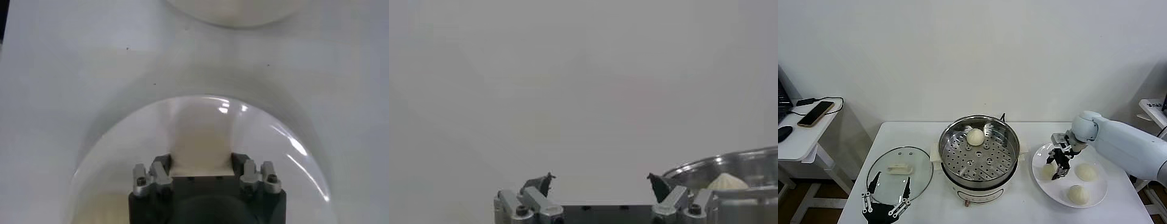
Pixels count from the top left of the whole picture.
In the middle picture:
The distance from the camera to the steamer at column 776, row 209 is 25.5 cm.
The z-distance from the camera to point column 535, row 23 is 70.0 cm.
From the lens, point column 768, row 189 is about 26.0 cm away.
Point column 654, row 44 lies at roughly 70.5 cm from the camera.
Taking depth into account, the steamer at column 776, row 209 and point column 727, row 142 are 47.5 cm apart.
